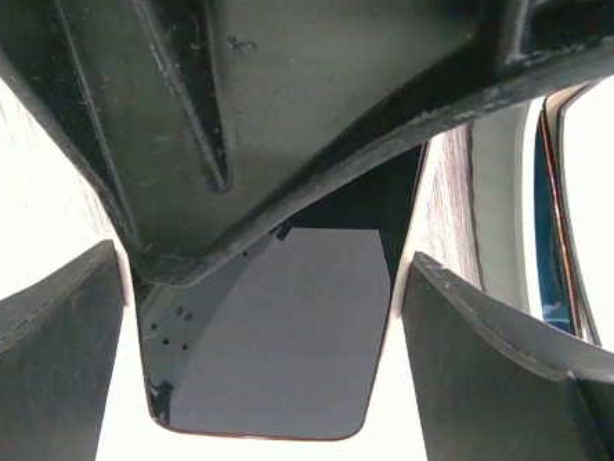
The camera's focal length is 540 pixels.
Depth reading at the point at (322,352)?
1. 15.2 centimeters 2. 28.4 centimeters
1. 15.2 centimeters

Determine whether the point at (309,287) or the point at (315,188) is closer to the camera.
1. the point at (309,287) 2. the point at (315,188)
2. the point at (315,188)

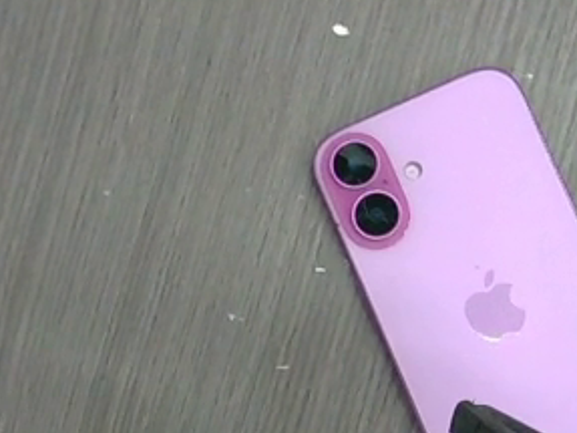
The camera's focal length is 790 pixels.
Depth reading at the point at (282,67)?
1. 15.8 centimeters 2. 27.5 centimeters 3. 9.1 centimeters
2. 27.5 centimeters

